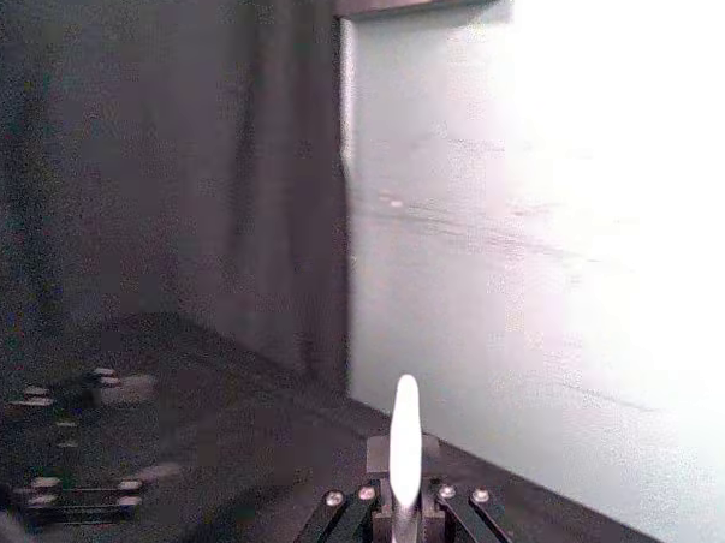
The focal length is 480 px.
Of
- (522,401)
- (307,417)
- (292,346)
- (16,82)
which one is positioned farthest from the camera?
(292,346)

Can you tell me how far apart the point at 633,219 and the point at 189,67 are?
659 mm

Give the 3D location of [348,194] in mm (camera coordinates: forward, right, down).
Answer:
(848, -26, -139)

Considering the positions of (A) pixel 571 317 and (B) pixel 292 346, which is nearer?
(A) pixel 571 317

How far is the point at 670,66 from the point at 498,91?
0.21 m

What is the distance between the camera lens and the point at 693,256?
0.56 metres

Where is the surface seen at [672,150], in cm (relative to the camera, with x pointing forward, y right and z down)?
(55.5, 37.0, -14.4)

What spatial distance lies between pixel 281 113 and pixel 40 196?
14.62 inches

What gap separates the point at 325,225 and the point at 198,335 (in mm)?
286

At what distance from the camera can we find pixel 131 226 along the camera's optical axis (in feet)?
2.39

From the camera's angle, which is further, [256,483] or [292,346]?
[292,346]

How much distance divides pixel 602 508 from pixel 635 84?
1.976 feet

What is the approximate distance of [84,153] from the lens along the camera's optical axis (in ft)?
2.16

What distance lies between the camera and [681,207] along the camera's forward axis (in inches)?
22.09

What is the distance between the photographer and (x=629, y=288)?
2.018 feet

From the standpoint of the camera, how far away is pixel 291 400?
0.54 meters

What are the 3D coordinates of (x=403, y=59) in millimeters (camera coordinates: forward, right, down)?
(749, 65, -337)

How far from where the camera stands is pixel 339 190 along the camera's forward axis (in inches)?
32.79

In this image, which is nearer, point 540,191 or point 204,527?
point 204,527

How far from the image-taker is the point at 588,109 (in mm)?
601

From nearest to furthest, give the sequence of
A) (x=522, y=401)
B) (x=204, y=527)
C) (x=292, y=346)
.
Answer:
(x=204, y=527), (x=522, y=401), (x=292, y=346)

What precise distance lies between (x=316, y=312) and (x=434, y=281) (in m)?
0.23

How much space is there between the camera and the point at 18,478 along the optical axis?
25.9 cm
